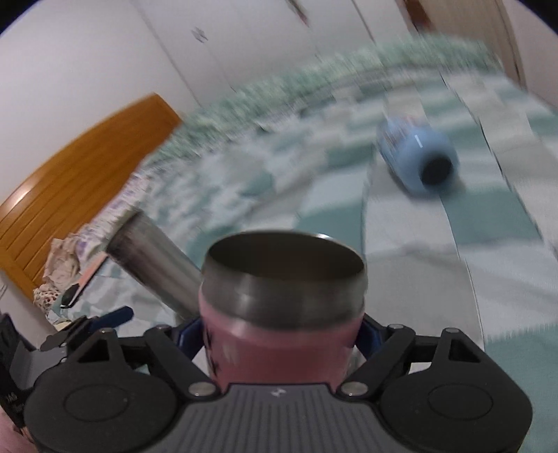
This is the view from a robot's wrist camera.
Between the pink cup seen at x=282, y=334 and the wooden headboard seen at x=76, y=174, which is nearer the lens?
the pink cup
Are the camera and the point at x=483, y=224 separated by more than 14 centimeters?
yes
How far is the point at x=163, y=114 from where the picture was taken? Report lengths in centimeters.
~175.9 centimeters
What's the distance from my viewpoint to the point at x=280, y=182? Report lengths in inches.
~18.1 inches
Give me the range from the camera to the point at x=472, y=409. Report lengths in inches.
~1.6 inches
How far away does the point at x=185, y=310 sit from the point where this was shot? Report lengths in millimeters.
~285 millimeters
